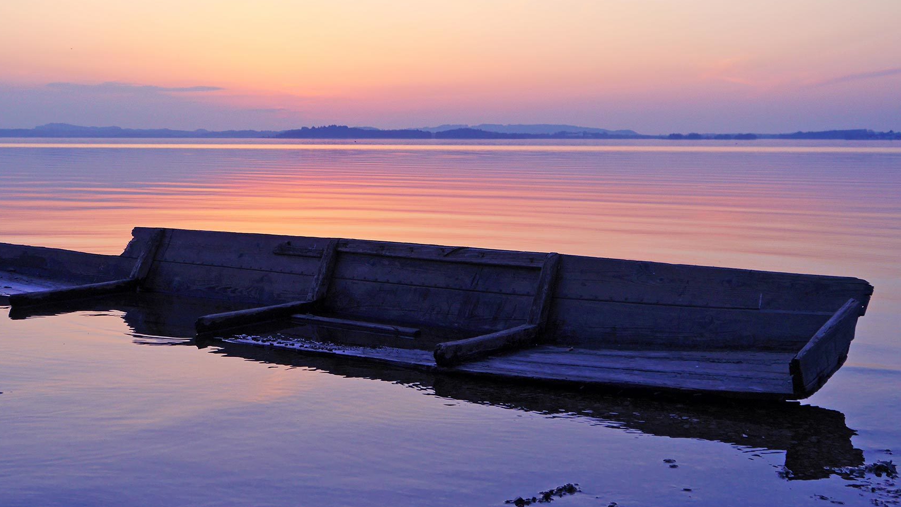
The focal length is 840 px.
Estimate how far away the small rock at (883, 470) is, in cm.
579.3
